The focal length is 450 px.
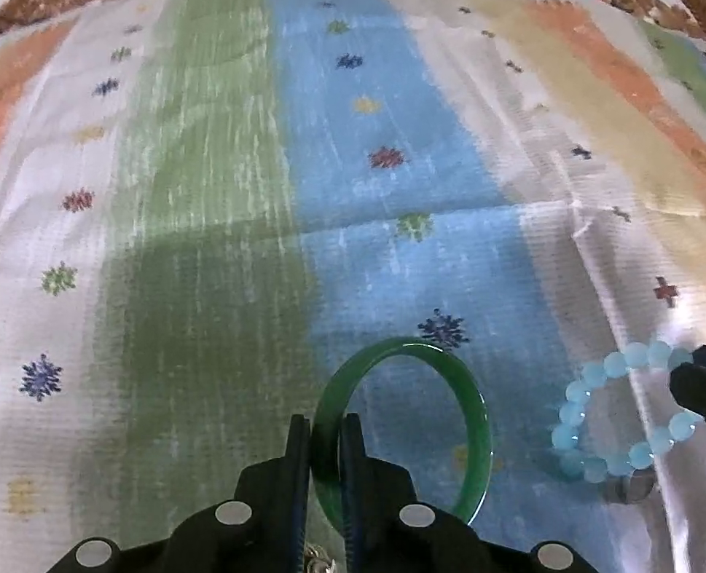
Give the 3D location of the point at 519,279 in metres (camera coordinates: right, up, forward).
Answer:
(0.084, 0.005, 0.216)

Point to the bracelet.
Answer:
(581, 402)

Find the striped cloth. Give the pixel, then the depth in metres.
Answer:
(206, 205), 0.231 metres

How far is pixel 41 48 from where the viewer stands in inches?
13.50

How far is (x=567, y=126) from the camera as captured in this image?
296mm

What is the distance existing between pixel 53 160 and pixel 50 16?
0.364 metres

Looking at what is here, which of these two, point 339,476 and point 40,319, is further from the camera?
point 40,319

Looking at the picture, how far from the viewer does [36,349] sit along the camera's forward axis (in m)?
0.174

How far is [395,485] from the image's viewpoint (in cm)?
8.9

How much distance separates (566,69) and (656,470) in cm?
35.6

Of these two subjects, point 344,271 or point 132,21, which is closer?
point 344,271

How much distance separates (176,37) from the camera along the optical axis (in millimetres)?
334

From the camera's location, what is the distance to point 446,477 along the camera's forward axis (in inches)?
6.47

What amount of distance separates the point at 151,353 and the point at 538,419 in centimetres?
17.3

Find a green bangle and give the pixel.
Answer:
[476,424]

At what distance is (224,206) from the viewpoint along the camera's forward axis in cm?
23.1

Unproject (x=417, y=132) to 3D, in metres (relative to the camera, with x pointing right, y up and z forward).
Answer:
(0.042, 0.098, 0.274)

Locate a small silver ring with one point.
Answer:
(632, 489)

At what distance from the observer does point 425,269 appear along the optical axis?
21.6cm

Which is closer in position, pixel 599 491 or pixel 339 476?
pixel 339 476

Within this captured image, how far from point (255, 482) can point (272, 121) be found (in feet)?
0.777
